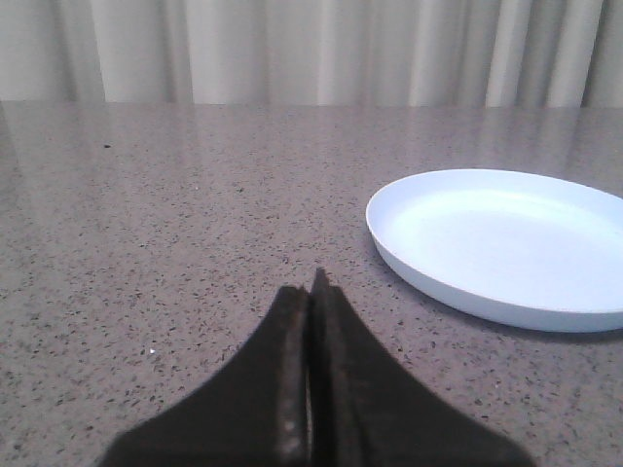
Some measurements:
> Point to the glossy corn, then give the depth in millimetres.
This photo doesn't show any glossy corn.
> Can you tell how far the plate at column 506, row 244 is from the camera, in millimetres?
Looking through the camera, the plate at column 506, row 244 is about 315 millimetres away.
> the depth at the spot at column 590, row 256, in millimetres?
The spot at column 590, row 256 has a depth from the camera of 302 millimetres.
